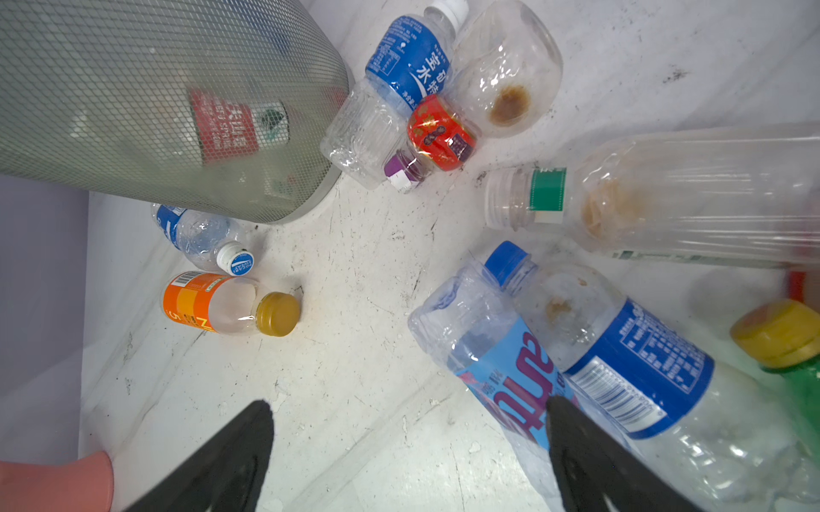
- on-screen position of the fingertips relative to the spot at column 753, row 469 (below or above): above
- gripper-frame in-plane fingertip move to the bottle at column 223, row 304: left by 18.3 centimetres / down by 9.4 centimetres
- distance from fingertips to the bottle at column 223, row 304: 27.3 centimetres
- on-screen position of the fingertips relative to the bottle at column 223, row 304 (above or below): below
